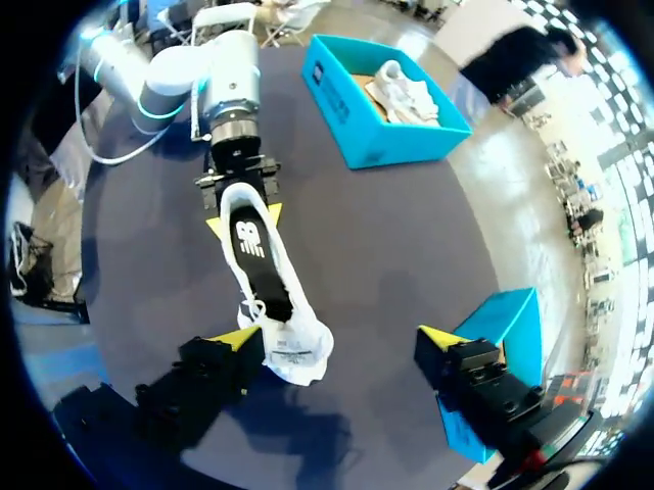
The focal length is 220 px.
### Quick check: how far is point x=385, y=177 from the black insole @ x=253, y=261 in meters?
0.323 m

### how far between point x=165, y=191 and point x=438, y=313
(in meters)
0.604 m

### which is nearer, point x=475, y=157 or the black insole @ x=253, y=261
The black insole @ x=253, y=261

